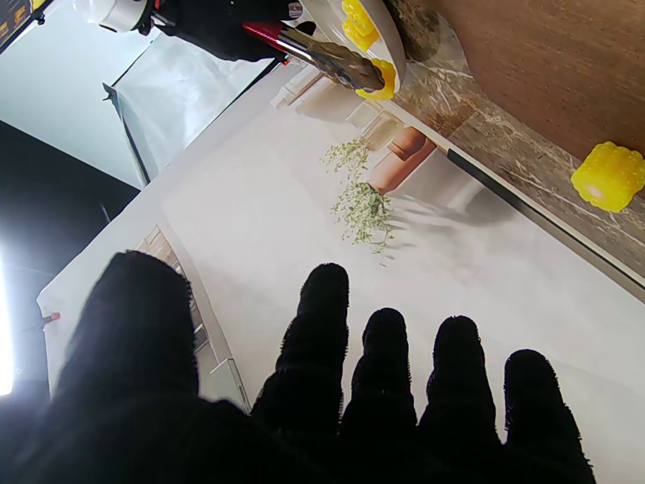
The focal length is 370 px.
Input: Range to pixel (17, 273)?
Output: Around 355.7 centimeters.
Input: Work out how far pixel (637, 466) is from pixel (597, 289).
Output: roughly 23.9 centimeters
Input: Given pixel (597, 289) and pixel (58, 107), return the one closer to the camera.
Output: I'd say pixel (597, 289).
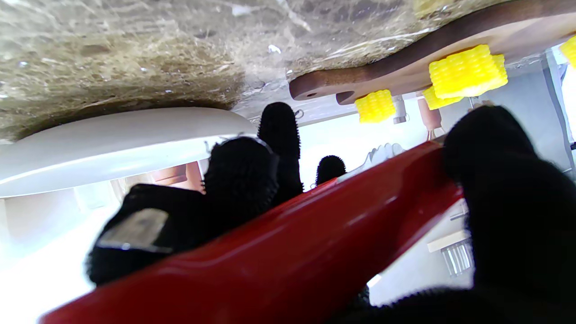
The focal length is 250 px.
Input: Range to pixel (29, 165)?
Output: Around 14.0 centimeters.
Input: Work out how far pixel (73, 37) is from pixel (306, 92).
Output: roughly 15.7 centimeters
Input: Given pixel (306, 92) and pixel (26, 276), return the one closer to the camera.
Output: I'd say pixel (306, 92).
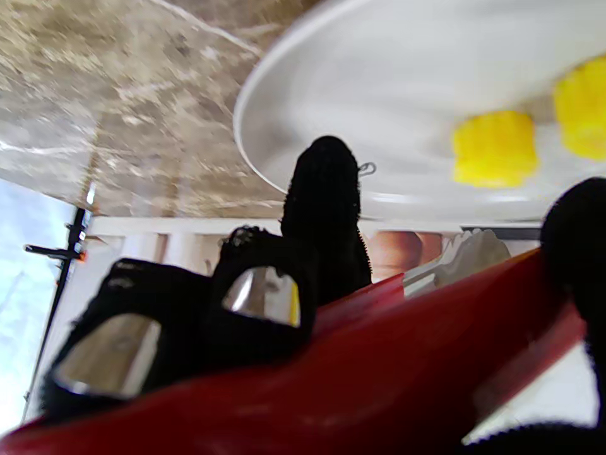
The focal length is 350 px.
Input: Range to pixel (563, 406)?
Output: Around 43.0 centimeters.
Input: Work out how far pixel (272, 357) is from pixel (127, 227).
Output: roughly 70.1 centimeters
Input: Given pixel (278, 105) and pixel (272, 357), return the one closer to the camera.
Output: I'd say pixel (272, 357).
